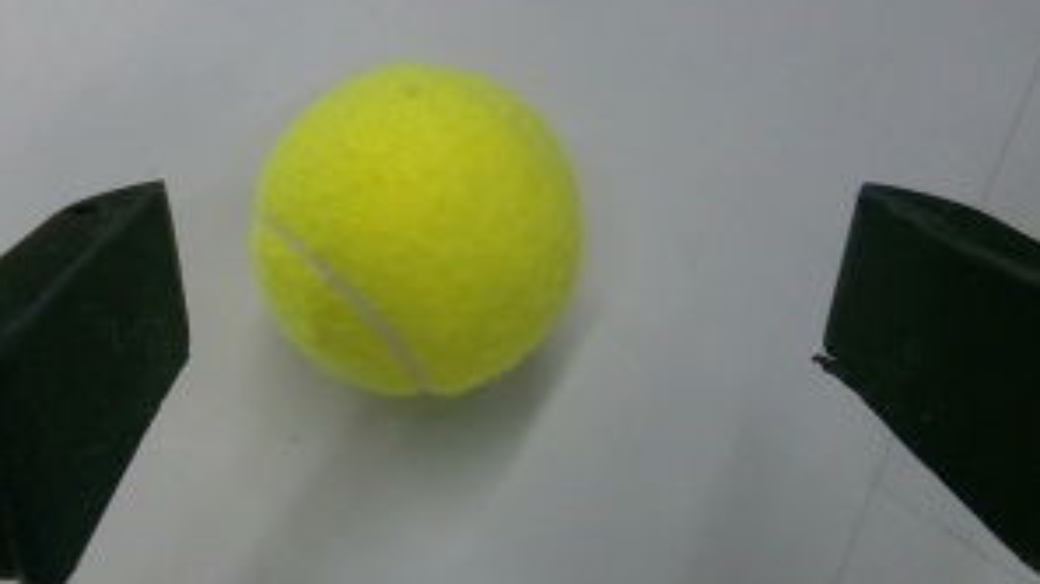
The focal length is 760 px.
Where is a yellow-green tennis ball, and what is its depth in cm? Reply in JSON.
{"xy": [418, 222], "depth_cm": 12.7}
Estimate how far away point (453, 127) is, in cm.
13.2
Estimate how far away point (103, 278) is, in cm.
7.9
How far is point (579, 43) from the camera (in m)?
0.235
